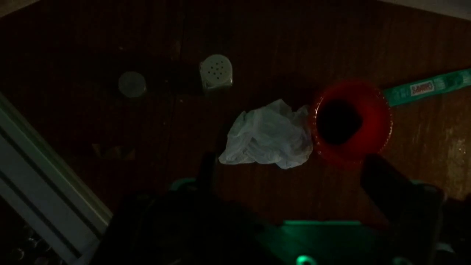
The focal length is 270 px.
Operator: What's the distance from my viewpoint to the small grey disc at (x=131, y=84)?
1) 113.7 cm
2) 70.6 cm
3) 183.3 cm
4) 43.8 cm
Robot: 4
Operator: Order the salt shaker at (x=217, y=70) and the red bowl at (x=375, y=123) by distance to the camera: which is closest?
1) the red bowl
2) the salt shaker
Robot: 2
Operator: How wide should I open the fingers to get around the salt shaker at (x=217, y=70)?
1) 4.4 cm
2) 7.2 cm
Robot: 1
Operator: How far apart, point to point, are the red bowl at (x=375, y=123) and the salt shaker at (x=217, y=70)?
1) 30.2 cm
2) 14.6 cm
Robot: 1
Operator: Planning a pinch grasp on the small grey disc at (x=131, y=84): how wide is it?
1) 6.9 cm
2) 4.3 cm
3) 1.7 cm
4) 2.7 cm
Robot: 2
